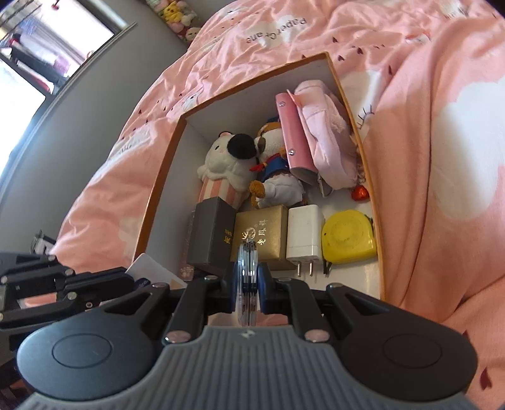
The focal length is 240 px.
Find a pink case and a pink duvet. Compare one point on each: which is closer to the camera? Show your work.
Pink case: pixel (302, 167), depth ~ 22.3 cm
Pink duvet: pixel (421, 68), depth ~ 17.7 cm
Depths: 17.7 < 22.3
Closer to the camera: pink duvet
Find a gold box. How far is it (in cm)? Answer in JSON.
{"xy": [265, 225], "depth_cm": 23.8}
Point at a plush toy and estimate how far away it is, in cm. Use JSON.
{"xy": [276, 187], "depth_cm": 24.9}
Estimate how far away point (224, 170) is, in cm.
28.5
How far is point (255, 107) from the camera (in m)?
0.29
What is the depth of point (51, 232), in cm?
109.5
